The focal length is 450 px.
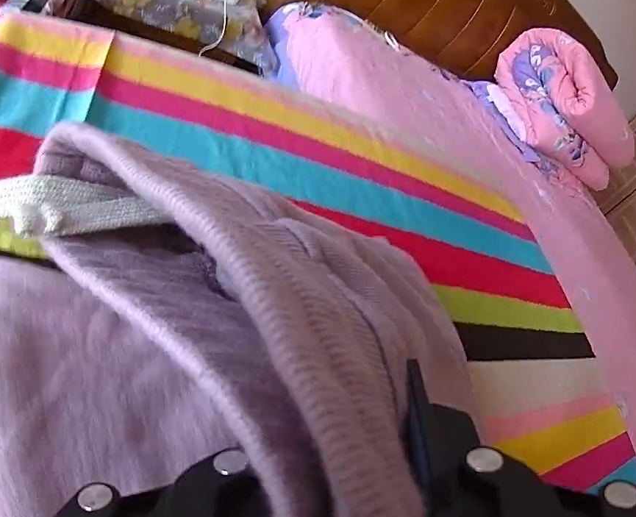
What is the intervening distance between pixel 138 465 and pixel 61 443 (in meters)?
0.04

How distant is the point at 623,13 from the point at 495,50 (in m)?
0.93

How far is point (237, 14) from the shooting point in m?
1.13

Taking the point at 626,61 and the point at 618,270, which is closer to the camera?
the point at 618,270

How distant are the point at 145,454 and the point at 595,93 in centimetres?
166.4

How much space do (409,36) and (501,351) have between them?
1395mm

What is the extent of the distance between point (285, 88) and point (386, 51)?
2.970 feet

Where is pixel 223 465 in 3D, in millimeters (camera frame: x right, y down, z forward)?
(-19, 39, 79)

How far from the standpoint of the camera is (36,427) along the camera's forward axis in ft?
0.53

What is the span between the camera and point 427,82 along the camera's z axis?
1.34m

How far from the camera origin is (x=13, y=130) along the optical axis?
0.28 metres

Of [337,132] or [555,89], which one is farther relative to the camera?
[555,89]

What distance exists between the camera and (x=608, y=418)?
513 millimetres

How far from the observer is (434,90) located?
52.35 inches

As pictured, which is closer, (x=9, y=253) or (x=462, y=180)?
(x=9, y=253)

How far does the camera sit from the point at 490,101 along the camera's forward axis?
157.3 cm

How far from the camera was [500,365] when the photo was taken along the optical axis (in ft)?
1.44

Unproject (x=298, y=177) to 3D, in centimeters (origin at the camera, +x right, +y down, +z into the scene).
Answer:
(-2.0, -7.9, 44.0)

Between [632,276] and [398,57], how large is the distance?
126.3 centimetres

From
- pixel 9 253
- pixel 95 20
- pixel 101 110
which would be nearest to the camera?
pixel 9 253

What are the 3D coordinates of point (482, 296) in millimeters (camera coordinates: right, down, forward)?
(190, 44, 501)

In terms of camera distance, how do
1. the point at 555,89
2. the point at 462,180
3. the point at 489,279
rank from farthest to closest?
the point at 555,89 > the point at 462,180 > the point at 489,279

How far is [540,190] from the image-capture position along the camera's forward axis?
4.365ft
